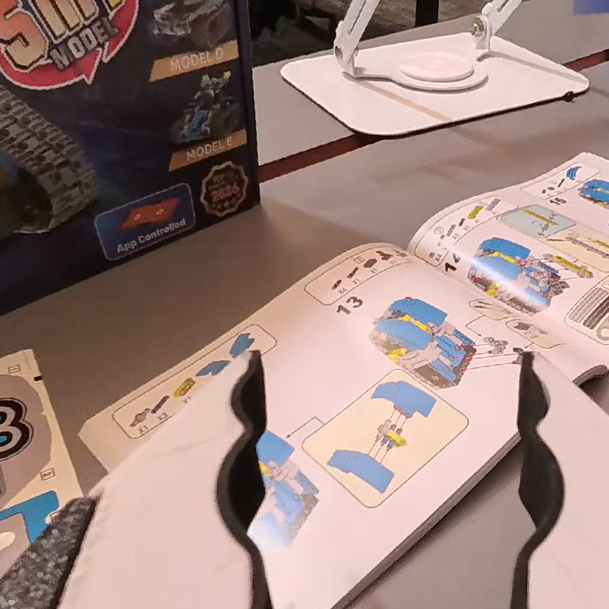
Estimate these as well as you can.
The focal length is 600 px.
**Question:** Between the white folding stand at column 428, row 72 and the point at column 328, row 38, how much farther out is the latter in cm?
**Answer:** Depth difference is 217.8cm.

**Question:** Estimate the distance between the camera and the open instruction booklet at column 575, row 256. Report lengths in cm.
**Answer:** Roughly 29.3cm.

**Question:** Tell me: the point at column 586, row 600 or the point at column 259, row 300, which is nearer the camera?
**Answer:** The point at column 586, row 600, it seems.

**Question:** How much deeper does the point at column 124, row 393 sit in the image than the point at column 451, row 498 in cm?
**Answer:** Roughly 6.8cm.

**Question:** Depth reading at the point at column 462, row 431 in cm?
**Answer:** That's 21.1cm.

